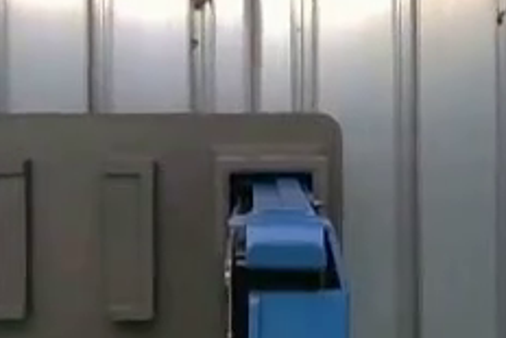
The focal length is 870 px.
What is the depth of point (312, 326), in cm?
17.8
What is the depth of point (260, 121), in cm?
33.0
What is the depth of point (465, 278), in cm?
34.0
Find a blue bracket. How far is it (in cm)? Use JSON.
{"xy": [293, 262], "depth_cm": 17.4}
